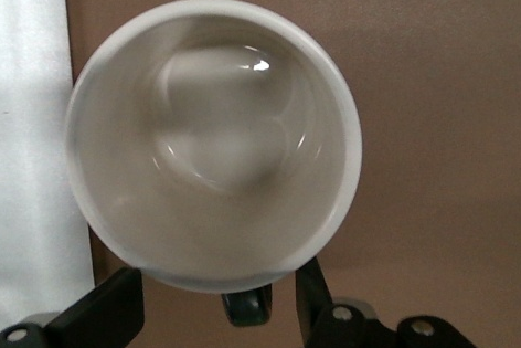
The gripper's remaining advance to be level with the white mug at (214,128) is 0.047m.
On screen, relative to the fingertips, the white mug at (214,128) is higher.
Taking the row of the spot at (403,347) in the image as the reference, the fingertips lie above it.
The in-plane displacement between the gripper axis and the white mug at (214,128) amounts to 0.004m left and 0.049m up.
